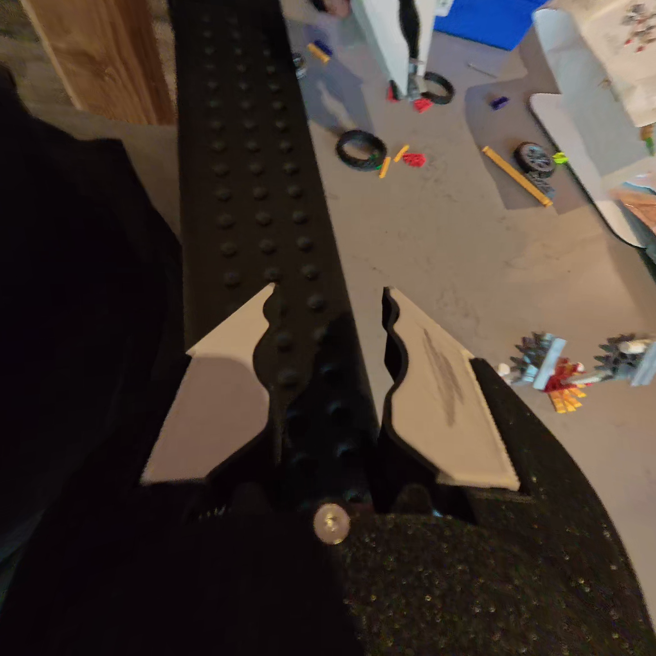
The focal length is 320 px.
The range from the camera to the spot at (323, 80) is 0.307 m.
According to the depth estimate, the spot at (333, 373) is 0.179 m from the camera.
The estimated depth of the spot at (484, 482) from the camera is 0.062 m.
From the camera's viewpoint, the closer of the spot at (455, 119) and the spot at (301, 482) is the spot at (301, 482).
